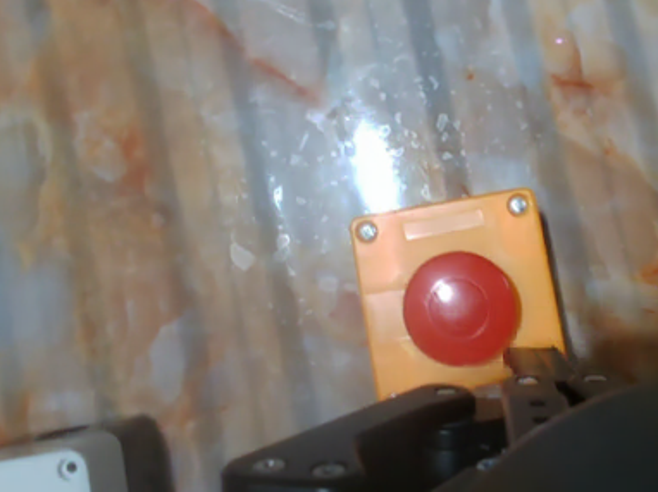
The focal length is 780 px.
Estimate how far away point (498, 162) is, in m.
0.36
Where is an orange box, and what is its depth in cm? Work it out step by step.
Pixel: (483, 301)
Edges: (364, 311), (551, 278)
Apparent span = √((551 − 364)² + (311 − 278)²) = 190 px
Actual span ≈ 7.1 cm
Distance from the camera = focal length × actual span ÷ apparent span = 780 × 7.1 ÷ 190 = 29.1 cm
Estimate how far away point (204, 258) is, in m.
0.37
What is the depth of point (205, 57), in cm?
37.4
